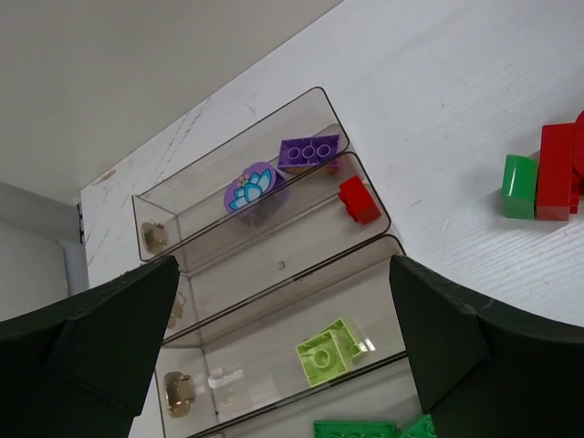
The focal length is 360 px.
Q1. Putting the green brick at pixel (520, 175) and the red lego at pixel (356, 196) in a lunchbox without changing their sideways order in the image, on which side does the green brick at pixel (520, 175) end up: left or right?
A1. Right.

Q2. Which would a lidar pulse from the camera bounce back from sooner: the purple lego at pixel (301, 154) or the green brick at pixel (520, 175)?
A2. The green brick.

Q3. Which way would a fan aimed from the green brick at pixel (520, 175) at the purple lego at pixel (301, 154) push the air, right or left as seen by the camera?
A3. Left.

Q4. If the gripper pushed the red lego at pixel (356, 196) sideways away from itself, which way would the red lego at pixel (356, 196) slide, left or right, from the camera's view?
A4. Right.

